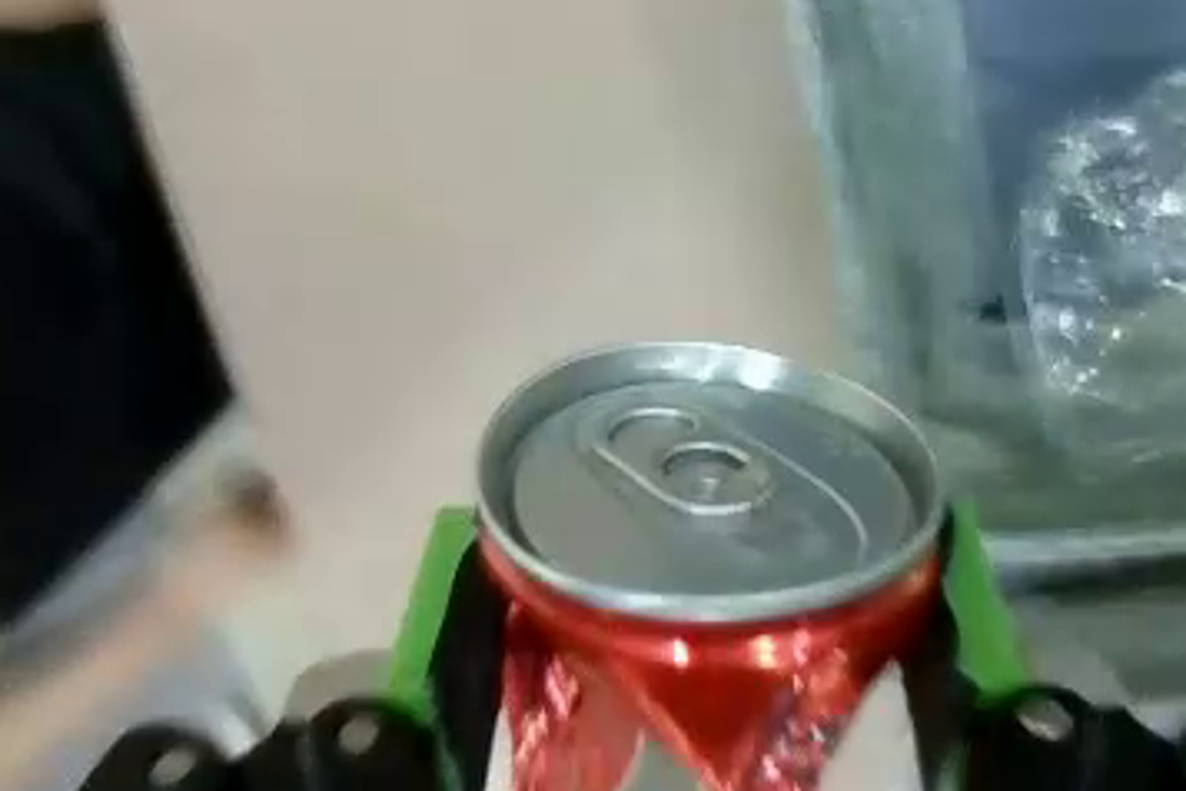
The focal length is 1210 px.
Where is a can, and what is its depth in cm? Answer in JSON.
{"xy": [712, 520], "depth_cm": 12.4}
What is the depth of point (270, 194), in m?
0.457
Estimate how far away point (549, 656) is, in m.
0.124
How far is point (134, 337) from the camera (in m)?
0.540
